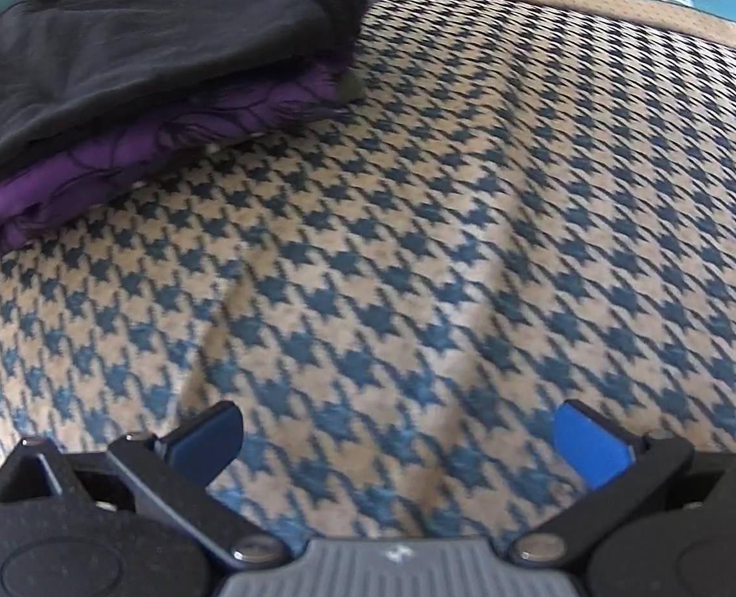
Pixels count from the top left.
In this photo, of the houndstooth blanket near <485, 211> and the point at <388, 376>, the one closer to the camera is the point at <388, 376>.
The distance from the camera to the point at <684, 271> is 19.0 centimetres.
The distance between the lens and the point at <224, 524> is 6.7 centimetres.
